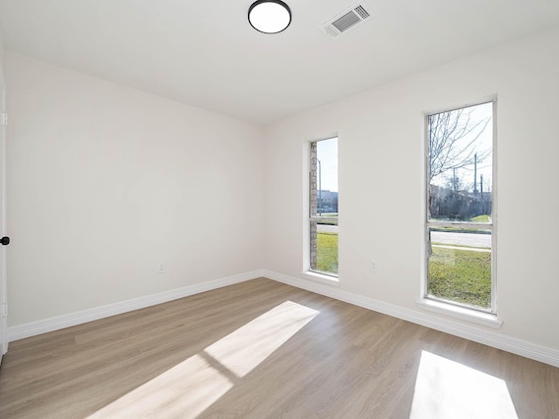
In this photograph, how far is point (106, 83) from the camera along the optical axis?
3.08 meters

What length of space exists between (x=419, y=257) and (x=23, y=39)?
4351 mm

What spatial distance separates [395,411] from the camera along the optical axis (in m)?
1.69

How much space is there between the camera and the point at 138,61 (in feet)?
8.87

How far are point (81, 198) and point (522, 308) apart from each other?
4428 mm

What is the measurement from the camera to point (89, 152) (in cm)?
297

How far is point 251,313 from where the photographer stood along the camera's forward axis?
10.5 feet

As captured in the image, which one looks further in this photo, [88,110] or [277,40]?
[88,110]

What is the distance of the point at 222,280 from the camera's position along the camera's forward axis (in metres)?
4.25

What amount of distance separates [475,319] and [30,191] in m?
4.48

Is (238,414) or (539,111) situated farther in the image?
(539,111)

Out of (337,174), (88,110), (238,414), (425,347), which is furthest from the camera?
(337,174)

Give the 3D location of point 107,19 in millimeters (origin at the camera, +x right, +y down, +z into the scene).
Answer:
(-1358, -1504, 2114)

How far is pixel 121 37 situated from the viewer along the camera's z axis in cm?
234

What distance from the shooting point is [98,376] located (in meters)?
2.02

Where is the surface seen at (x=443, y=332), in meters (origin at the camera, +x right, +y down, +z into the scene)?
(1.66, 1.25, 2.73)

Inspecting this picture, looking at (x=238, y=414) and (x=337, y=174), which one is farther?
(x=337, y=174)

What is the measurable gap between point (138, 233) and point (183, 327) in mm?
1315

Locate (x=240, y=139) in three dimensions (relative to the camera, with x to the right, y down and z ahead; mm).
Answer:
(-658, -1185, 4521)

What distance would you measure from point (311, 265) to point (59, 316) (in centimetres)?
320

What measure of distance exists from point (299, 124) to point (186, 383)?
3.61 m

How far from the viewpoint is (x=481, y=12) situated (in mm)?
2050

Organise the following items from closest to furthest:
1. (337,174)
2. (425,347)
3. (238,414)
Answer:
(238,414) < (425,347) < (337,174)
